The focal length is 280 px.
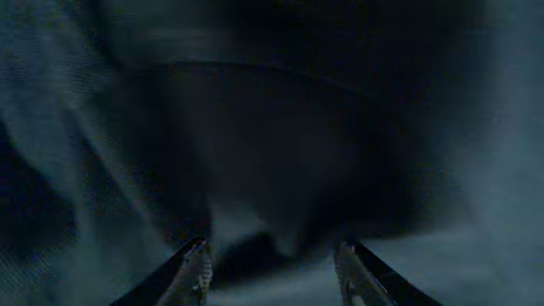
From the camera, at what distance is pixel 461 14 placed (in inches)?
3.32

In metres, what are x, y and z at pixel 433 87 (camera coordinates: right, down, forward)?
(0.052, -0.021, 0.089)

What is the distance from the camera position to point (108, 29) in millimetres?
78

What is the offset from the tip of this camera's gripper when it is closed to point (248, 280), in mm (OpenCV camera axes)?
(-9, 15, 9)

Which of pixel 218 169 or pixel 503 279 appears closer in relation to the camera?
pixel 218 169

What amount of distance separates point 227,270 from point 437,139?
0.290 feet

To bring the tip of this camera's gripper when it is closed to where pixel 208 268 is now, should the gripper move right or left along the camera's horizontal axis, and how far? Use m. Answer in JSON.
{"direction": "left", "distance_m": 0.023}

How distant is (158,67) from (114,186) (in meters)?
0.042

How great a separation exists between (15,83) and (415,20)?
0.121 meters

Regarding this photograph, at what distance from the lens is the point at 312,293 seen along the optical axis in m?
0.109

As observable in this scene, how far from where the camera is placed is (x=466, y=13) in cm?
8.4

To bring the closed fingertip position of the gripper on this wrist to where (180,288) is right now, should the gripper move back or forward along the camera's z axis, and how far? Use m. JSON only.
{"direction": "back", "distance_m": 0.026}

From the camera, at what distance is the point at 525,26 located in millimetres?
87

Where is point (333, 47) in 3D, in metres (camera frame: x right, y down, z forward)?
(0.018, -0.033, 0.084)

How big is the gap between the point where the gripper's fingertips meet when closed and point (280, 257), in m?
0.010

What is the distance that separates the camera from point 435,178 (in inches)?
3.85

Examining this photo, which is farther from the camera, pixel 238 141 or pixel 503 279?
pixel 503 279

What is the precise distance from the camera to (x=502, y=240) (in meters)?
0.108

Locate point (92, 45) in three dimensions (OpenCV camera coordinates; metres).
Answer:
(-0.053, -0.031, 0.079)

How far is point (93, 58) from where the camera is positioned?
80 mm

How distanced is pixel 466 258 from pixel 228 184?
0.099 meters

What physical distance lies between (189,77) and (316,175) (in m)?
0.052

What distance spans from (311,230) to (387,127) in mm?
45

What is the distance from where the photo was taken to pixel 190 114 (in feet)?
0.284
